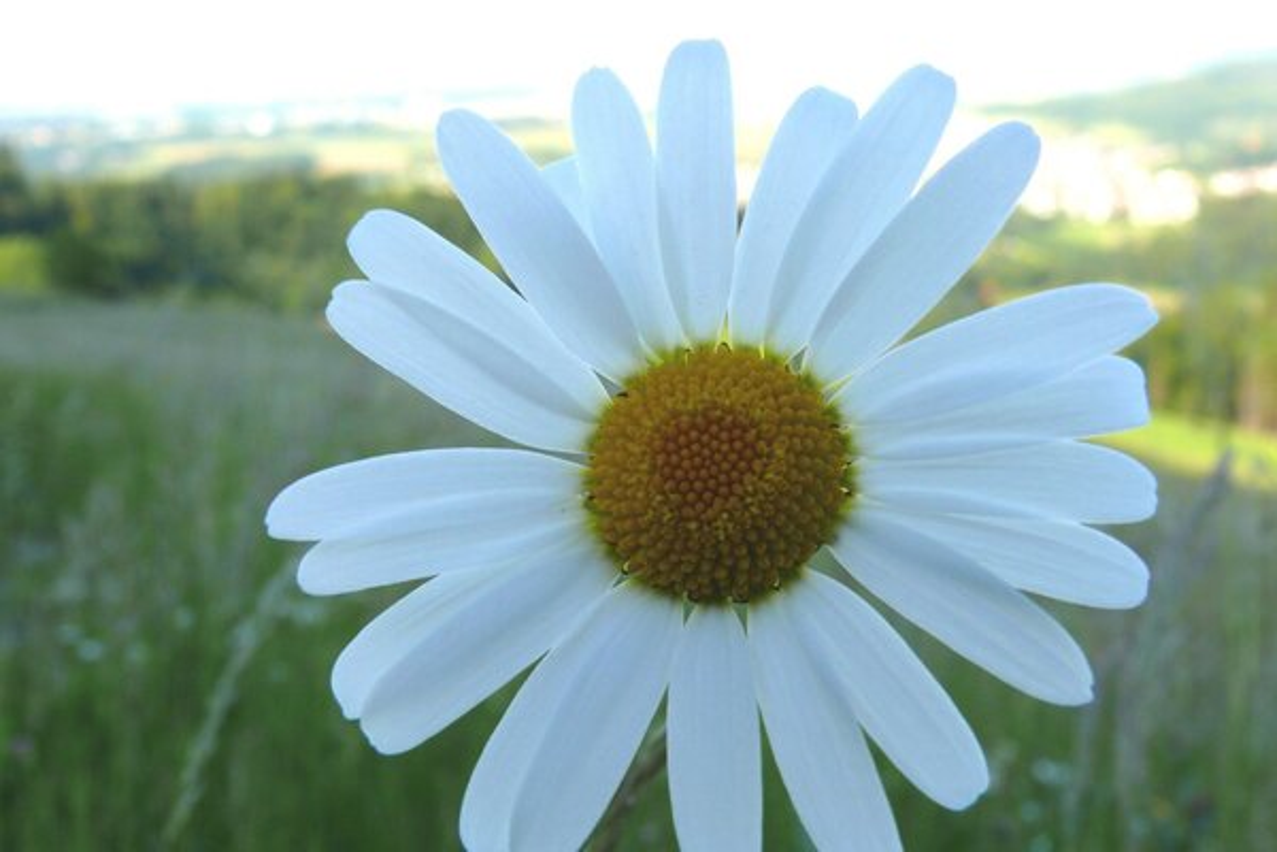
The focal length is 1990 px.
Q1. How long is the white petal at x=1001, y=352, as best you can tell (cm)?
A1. The actual length of the white petal at x=1001, y=352 is close to 1.8 centimeters.

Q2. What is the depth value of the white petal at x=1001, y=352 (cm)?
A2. The distance between the lens and the white petal at x=1001, y=352 is 11.1 centimeters.

